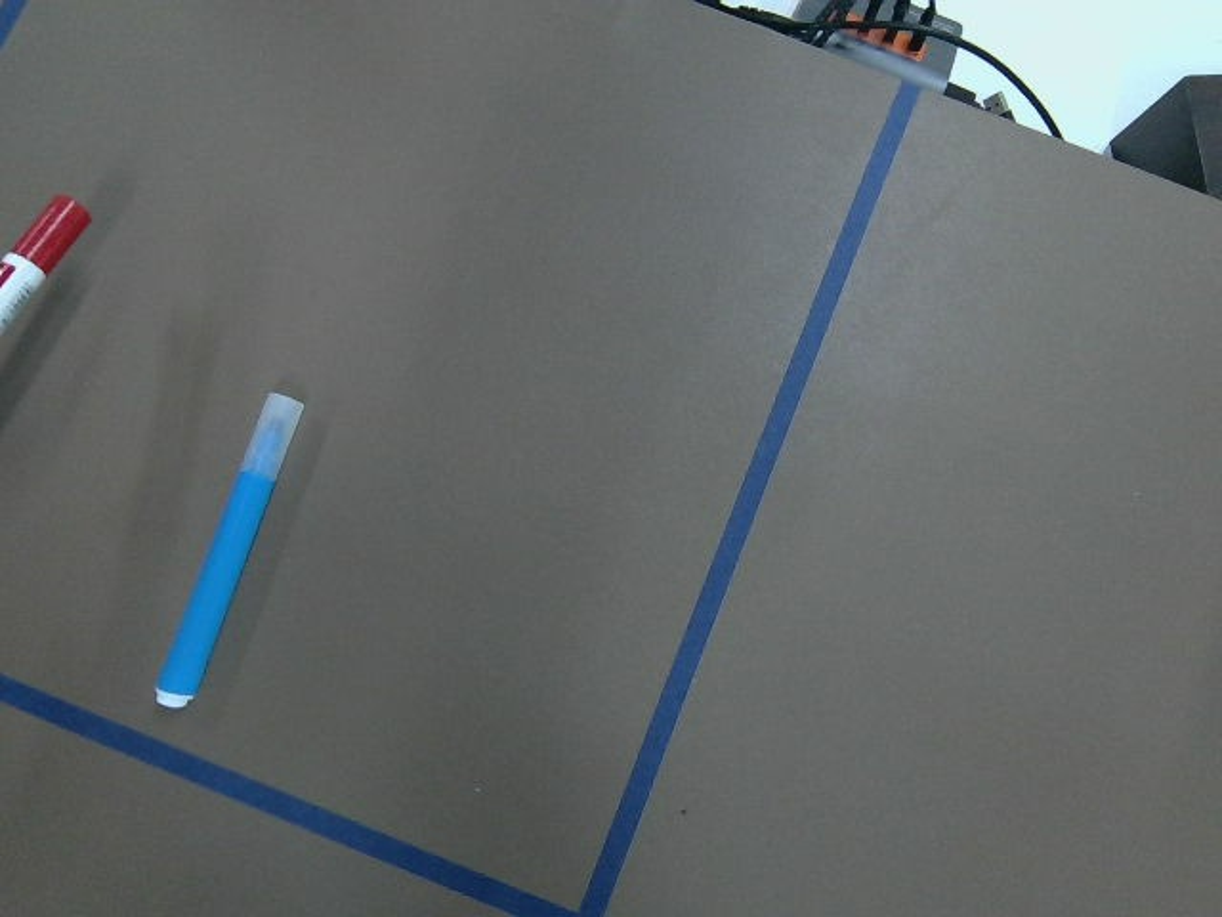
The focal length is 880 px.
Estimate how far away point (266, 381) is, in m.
0.384
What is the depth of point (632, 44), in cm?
41.5
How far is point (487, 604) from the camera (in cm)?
37.2
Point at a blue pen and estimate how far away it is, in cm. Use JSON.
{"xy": [184, 669], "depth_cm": 35.3}
